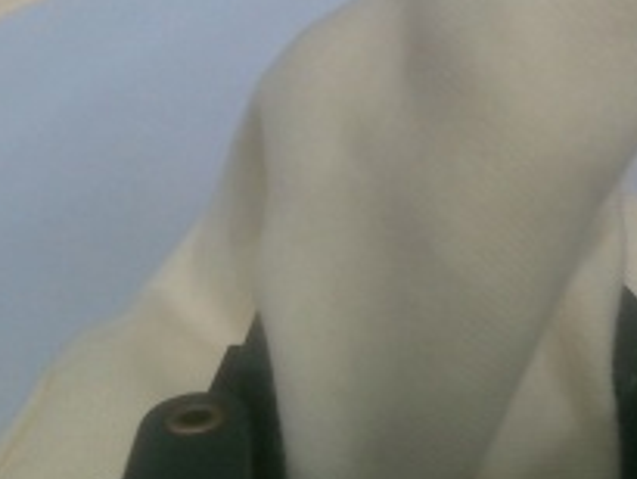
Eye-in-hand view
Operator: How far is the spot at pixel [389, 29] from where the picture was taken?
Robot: 9.3 centimetres
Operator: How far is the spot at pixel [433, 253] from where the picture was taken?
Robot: 7.9 centimetres
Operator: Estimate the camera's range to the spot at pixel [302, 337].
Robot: 8.6 centimetres
